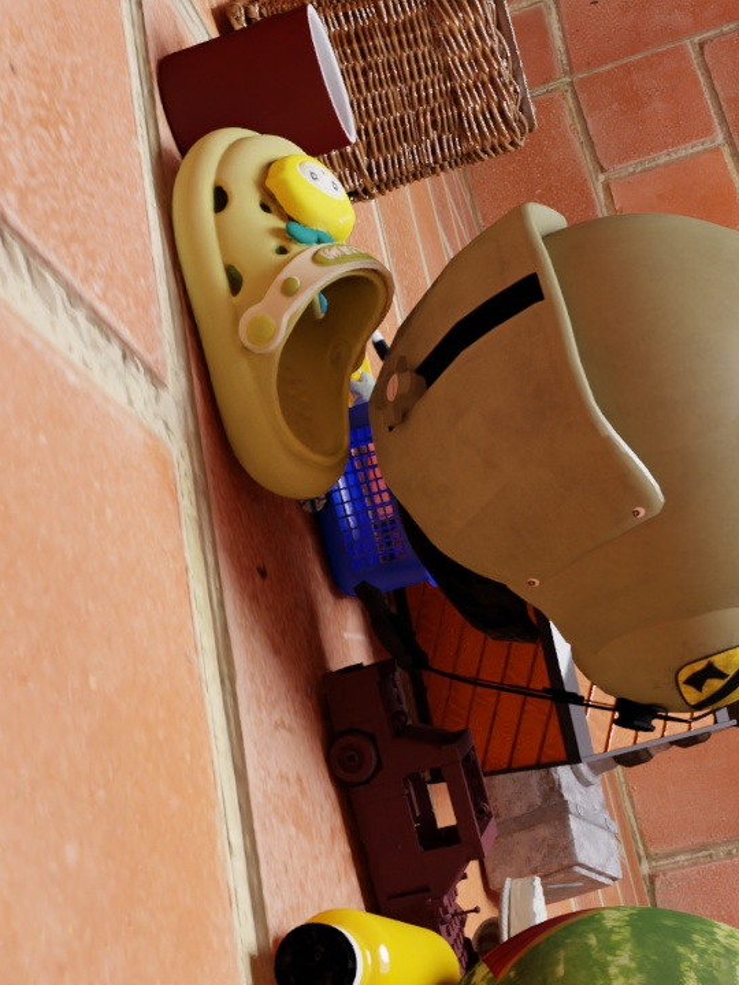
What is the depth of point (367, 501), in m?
0.704
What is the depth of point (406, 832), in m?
0.586
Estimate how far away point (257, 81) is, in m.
0.636
